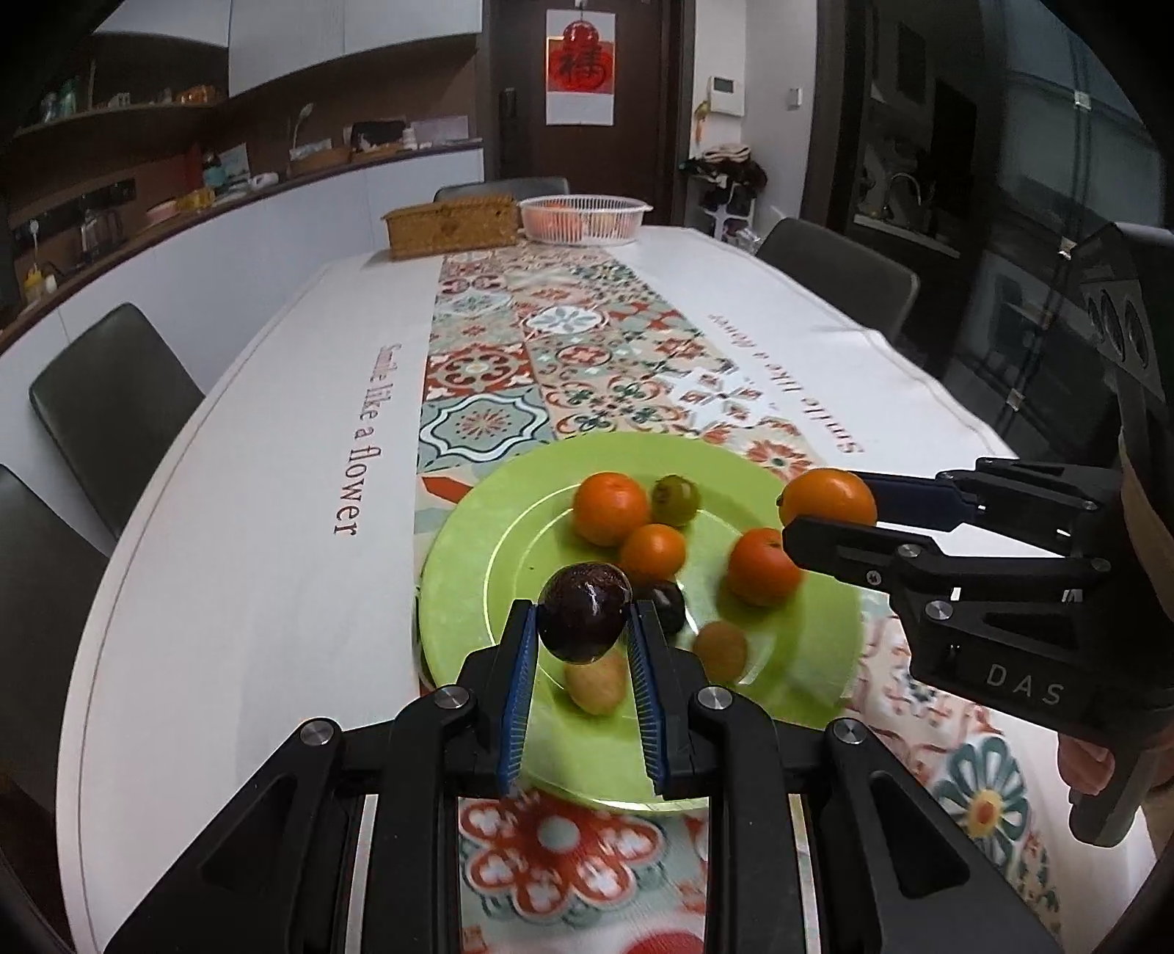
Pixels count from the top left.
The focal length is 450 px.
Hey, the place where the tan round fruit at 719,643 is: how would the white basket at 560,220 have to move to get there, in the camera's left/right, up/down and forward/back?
0.099 m to the right / 0.586 m down / 0.561 m back
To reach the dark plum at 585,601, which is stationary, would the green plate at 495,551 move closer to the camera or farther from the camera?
Closer
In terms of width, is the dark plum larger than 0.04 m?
No
